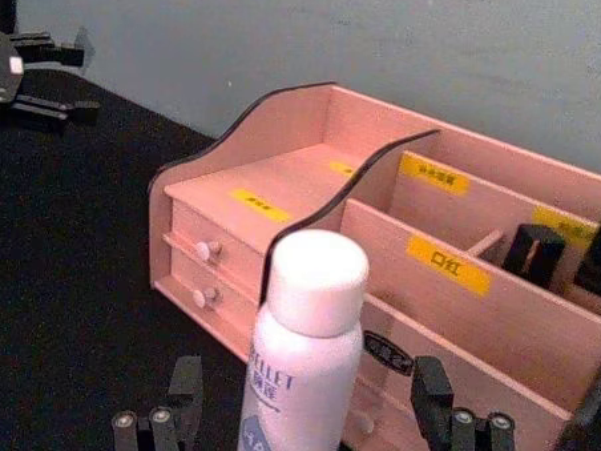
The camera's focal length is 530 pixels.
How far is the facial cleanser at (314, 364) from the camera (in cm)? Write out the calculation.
Physical size ≈ 4.0 cm
Edge pixels: (250, 354), (356, 371)
Apparent size = √((356 − 250)² + (371 − 354)²) = 107 px
Distance from the camera = focal length × physical size / apparent size = 530 × 4.0 / 107 = 19.8 cm
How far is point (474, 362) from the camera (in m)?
0.23
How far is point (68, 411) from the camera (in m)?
0.29
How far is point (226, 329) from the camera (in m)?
0.35
